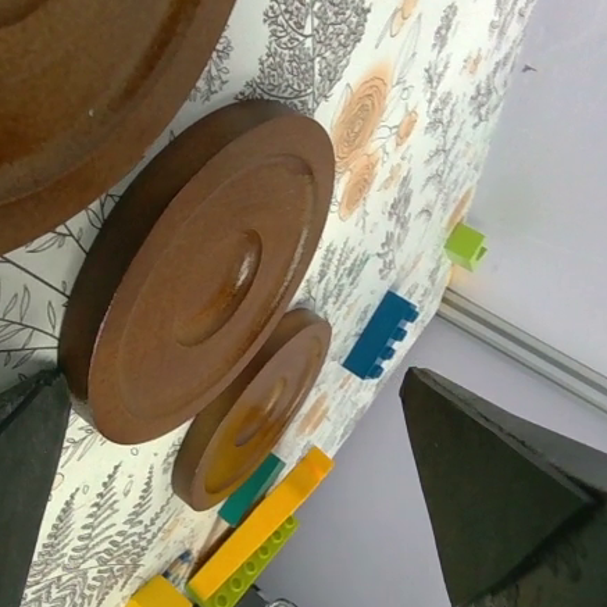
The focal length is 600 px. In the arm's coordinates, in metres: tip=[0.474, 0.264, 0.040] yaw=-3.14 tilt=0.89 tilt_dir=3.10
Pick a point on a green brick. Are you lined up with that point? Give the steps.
Green brick: pixel (224, 599)
Where the gripper would land if it went straight down: (155, 323)
Offset right in the picture ≈ 0.004 m
Offset up in the picture ≈ -0.306 m
Picture right, in the arm's axes = (cos(yaw), sin(yaw)) = (cos(-3.14), sin(-3.14)) = (-1.000, -0.002)
Picture up, in the arm's axes = (-sin(yaw), cos(yaw)) = (0.002, -1.000)
Move = offset right * picture right + offset up * picture up = 0.004 * (-1.000, -0.002) + (-0.306) * (0.002, -1.000) = (-0.005, 0.306) m
Goal = tip + move = (0.474, 0.264) + (-0.005, 0.306) = (0.469, 0.570) m
Distance to move = sqrt((-0.005)^2 + 0.306^2) = 0.306 m
Lined up (within 0.02 m)? 0.306 >= 0.02, so no
